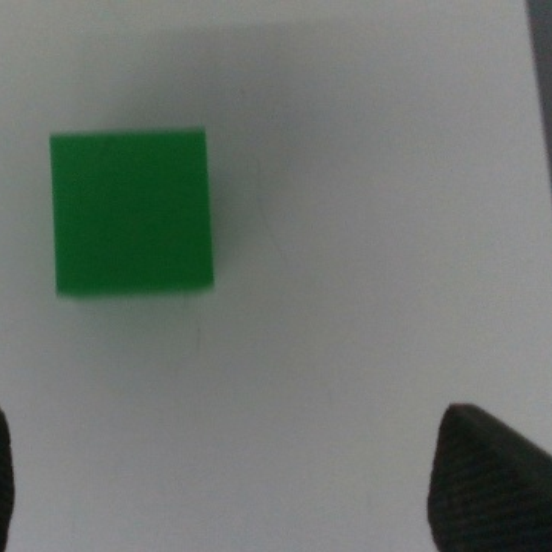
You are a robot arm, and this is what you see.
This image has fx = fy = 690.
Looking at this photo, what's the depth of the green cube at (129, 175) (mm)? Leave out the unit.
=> 219
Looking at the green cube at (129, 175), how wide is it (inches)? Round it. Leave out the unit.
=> 2
